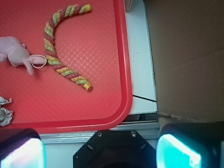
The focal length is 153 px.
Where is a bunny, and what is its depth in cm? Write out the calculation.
Pixel: (13, 52)
Edges: (11, 63), (24, 43)
Size in the image = √((24 - 11)² + (63 - 43)²) = 24 px
Physical size ≈ 4.6 cm
Distance = focal length · physical size / size in the image = 153 · 4.6 / 24 = 29.3 cm
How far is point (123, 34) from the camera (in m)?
0.287
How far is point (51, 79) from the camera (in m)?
0.290
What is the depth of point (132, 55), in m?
0.294
